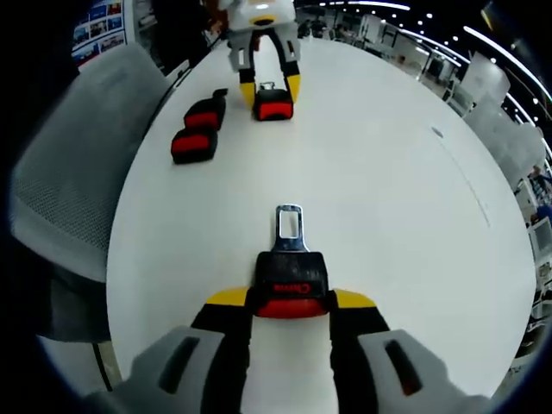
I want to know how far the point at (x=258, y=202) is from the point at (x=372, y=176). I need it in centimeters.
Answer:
13.4 centimeters
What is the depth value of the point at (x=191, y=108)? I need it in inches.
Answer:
About 7.9 inches.
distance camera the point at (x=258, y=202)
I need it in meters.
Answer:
0.167 meters from the camera.
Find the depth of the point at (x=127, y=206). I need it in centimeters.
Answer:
Close to 15.8 centimeters.
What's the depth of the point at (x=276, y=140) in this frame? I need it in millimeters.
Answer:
The camera is 212 millimeters from the point at (x=276, y=140).
